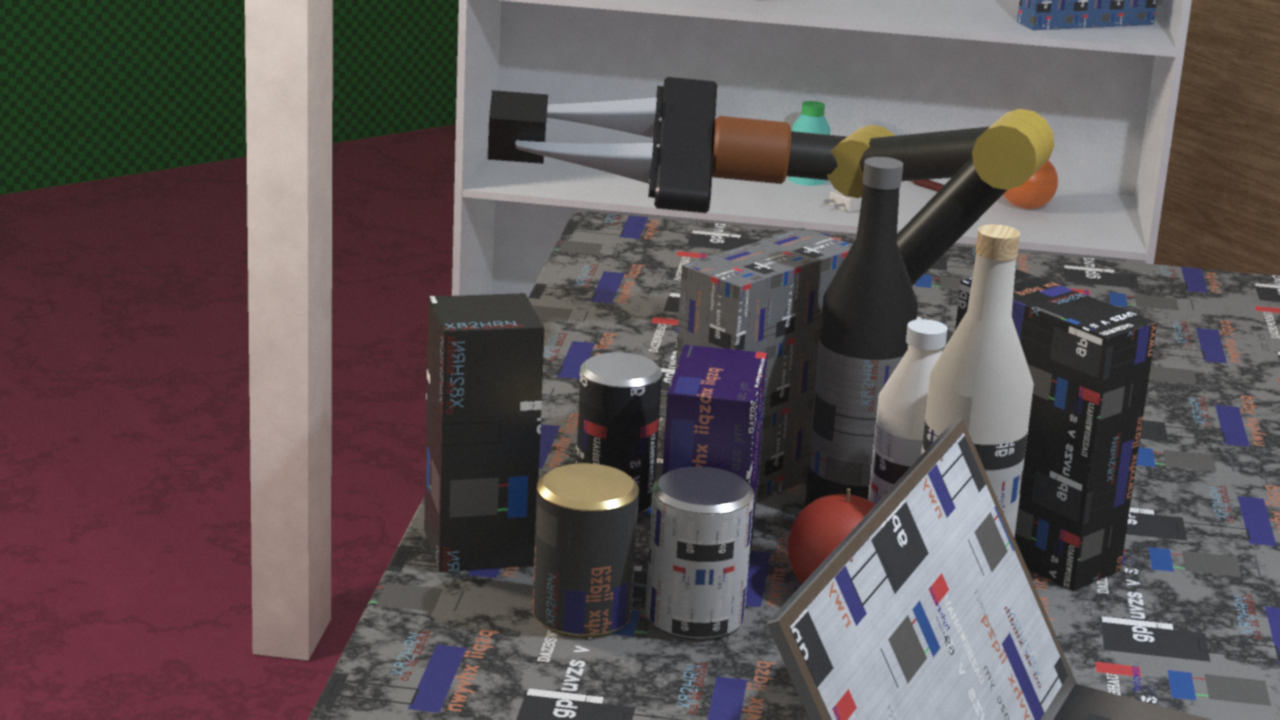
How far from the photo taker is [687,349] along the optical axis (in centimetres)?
179.5

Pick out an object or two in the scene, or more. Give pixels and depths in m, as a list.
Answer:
- can [699,552]: 1.666 m
- box [482,430]: 1.738 m

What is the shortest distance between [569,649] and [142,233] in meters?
3.527

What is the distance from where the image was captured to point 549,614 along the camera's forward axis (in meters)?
1.690

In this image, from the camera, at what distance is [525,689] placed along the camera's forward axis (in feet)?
5.314

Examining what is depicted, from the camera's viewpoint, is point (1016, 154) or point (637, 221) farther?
point (637, 221)

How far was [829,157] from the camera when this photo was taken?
2066 millimetres

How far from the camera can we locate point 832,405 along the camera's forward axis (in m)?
1.851

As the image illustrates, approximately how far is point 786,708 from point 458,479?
31.4 cm

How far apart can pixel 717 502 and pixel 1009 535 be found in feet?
0.684

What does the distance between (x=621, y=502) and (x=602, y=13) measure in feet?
4.924

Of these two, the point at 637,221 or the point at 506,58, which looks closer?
the point at 637,221

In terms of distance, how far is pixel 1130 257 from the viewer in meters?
2.836

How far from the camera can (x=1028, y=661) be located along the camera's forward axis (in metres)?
1.590

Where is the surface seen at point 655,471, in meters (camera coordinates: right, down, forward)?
(0.013, 0.091, 1.888)

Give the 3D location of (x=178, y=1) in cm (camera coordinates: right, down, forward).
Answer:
(-106.1, -82.4, 531.3)

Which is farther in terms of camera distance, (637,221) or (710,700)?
(637,221)

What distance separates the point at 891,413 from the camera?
1.763m
